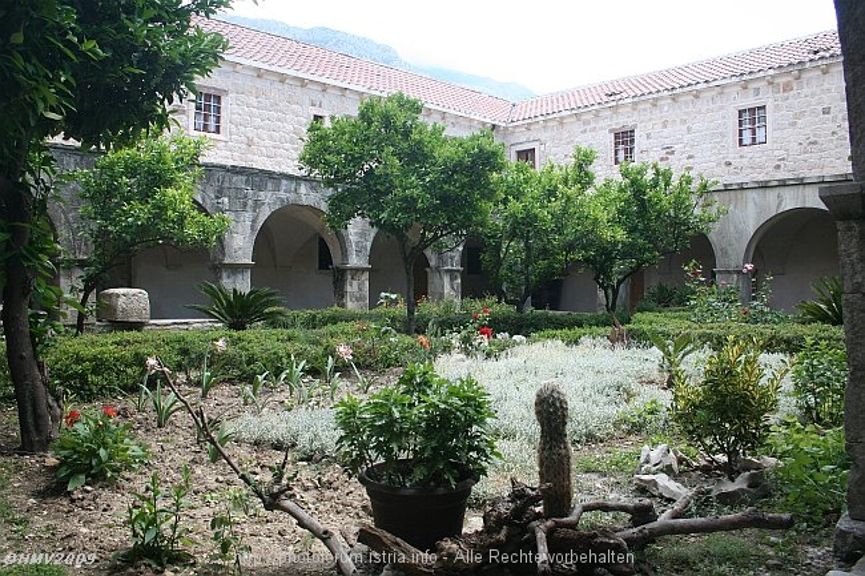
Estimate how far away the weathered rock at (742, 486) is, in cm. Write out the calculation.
Endpoints: (715, 499), (767, 480)
Physical size ≈ 30.5 cm
Size in pixels = sqrt((767 - 715)^2 + (499 - 480)^2) = 55 px
Focal length ≈ 680 px
Distance from the camera = focal length * physical size / size in pixels = 680 * 30.5 / 55 = 377.1 cm
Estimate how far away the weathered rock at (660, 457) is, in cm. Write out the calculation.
Endpoints: (636, 468), (678, 468)
Physical size ≈ 26.6 cm
Size in pixels = 678 - 636 = 42 px
Distance from the camera = focal length * physical size / size in pixels = 680 * 26.6 / 42 = 430.7 cm
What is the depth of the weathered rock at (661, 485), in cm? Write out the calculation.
Endpoints: (635, 475), (684, 495)
Physical size ≈ 30.5 cm
Size in pixels = sqrt((684 - 635)^2 + (495 - 475)^2) = 53 px
Distance from the camera = focal length * physical size / size in pixels = 680 * 30.5 / 53 = 391.3 cm
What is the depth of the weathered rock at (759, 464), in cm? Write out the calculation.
Endpoints: (737, 464), (781, 462)
Physical size ≈ 25.7 cm
Size in pixels = sqrt((781 - 737)^2 + (464 - 462)^2) = 44 px
Distance from the camera = focal length * physical size / size in pixels = 680 * 25.7 / 44 = 397.2 cm
